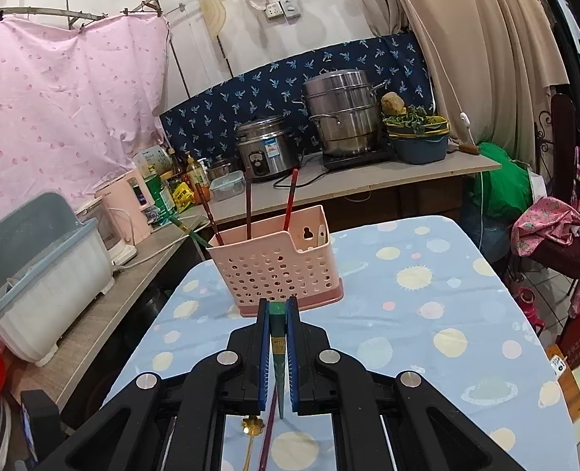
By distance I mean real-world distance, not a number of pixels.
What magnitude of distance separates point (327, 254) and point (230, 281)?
0.537 ft

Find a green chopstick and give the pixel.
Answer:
[278, 351]

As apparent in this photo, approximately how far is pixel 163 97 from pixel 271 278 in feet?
4.730

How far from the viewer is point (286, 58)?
41.82 inches

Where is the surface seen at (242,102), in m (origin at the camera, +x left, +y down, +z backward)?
(0.236, -0.681, -1.196)

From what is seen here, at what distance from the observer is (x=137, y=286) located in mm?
530

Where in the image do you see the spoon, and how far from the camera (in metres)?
(250, 444), 0.230 metres

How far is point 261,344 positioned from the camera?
0.084 meters

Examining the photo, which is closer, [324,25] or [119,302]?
[119,302]

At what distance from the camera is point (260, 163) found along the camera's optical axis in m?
1.048

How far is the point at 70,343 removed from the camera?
377 millimetres

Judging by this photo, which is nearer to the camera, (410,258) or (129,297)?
(410,258)

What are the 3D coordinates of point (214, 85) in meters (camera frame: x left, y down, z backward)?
(0.414, -0.850, -1.250)

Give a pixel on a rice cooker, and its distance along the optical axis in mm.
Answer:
[263,147], 1021 mm

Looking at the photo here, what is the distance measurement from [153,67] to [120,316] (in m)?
1.323

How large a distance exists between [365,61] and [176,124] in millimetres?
1065

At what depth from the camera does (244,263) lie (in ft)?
1.287

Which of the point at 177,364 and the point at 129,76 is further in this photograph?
the point at 129,76

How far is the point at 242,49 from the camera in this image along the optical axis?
3.747 ft

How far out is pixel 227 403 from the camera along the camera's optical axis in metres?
0.060

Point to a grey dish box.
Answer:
(41, 263)

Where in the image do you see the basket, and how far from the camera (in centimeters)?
(277, 267), 38.8 centimeters
